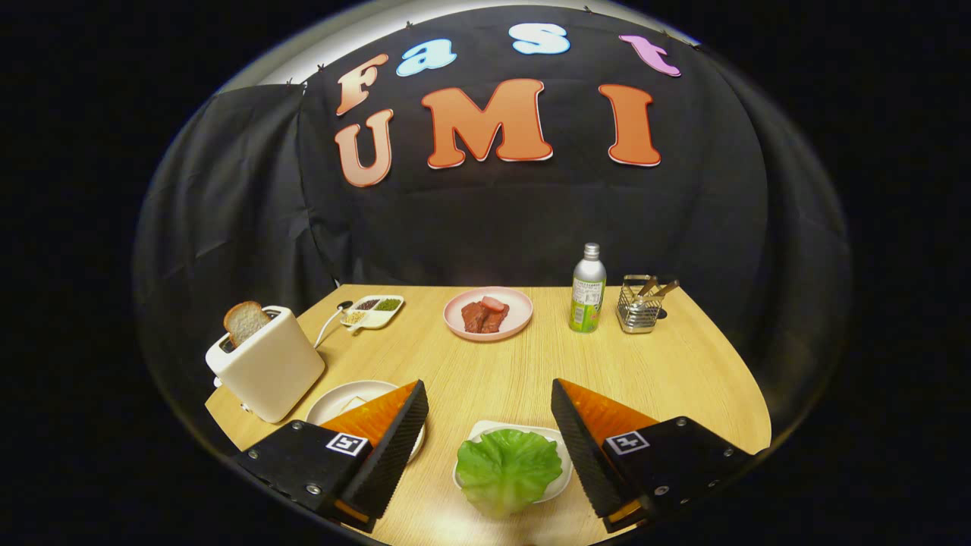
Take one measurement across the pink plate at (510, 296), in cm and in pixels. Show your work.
Real span: about 20.5 cm
Edges: (443, 313), (531, 313)
Apparent span = 531 - 443 = 88 px
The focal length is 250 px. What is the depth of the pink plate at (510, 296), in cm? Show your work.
Depth = focal length * real span / apparent span = 250 * 20.5 / 88 = 58.2 cm
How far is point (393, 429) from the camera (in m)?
0.083
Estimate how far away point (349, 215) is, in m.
0.893
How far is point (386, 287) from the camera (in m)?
0.808
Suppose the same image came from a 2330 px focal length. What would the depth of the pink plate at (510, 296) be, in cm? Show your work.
Depth = focal length * real span / apparent span = 2330 * 20.5 / 88 = 542.8 cm
